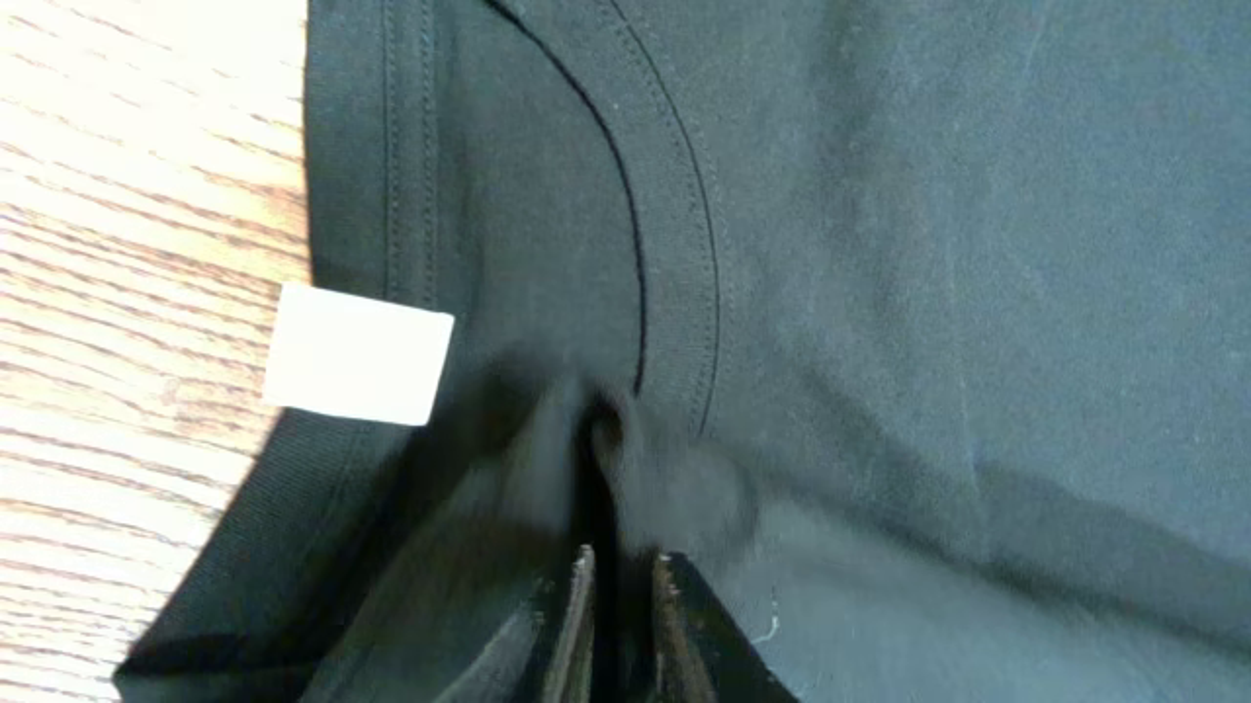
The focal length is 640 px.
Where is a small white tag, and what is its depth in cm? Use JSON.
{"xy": [358, 348], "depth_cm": 14.2}
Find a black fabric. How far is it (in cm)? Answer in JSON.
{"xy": [823, 241], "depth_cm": 16.8}
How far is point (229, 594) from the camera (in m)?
0.142
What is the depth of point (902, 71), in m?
0.171
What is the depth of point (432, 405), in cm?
14.9
